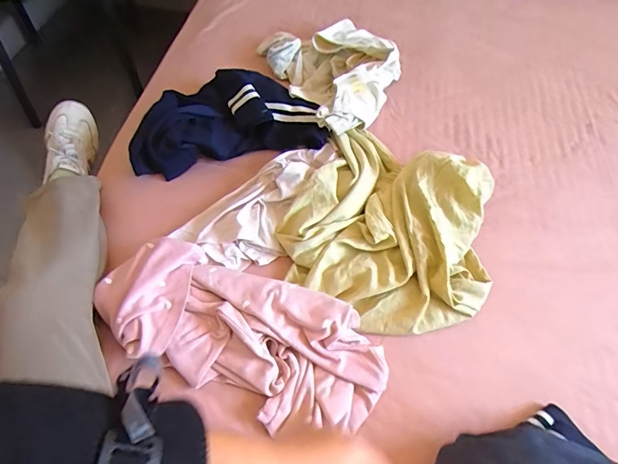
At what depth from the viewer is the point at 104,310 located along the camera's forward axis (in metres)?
0.510

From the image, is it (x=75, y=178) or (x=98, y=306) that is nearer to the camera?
(x=98, y=306)

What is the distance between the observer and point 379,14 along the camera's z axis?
1001 mm

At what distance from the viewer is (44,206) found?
60.3cm

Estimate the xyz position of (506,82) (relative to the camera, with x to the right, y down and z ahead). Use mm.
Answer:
(418, -320, 899)

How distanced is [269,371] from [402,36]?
2.729ft

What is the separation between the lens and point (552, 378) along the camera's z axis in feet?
1.845

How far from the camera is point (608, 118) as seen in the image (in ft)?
2.799

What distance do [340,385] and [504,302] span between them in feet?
0.906

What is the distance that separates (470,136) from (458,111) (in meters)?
0.072

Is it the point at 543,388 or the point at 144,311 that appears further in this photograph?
the point at 543,388

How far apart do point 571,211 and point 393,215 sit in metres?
0.331

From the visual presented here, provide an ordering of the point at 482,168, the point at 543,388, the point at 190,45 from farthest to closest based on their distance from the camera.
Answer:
1. the point at 190,45
2. the point at 482,168
3. the point at 543,388

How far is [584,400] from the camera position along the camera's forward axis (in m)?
0.549

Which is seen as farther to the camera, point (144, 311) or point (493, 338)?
point (493, 338)

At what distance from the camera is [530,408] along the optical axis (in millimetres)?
541

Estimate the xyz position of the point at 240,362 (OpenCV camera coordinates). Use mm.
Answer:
(-89, 166, 503)

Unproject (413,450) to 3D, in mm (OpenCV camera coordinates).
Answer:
(126, 267, 502)

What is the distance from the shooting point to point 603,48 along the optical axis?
1061mm

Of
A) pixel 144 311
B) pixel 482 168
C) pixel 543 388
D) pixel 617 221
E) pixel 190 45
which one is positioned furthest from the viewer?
pixel 190 45

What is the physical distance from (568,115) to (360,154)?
47.2 cm

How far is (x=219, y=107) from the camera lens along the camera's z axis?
0.732 metres

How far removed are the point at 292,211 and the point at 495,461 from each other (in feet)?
1.280
